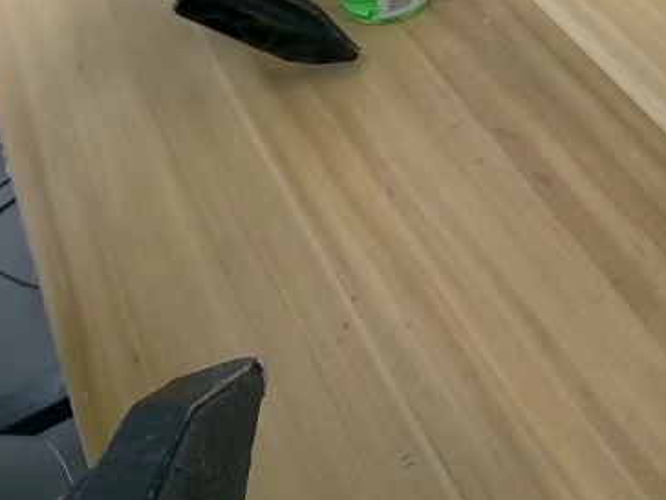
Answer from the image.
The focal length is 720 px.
I need to know: is the spot at (134, 350) nearer the camera than the spot at (169, 132) is? (Y/N)
Answer: Y.
I need to know: is the spot at (156, 282) nearer the camera than the spot at (661, 319) is? (Y/N)
Answer: N.
I need to know: is the spot at (319, 119) nearer the camera than the spot at (350, 266) is? (Y/N)
Answer: N.
Could you estimate how far the spot at (388, 211) is from the camera?
Answer: 0.288 meters.
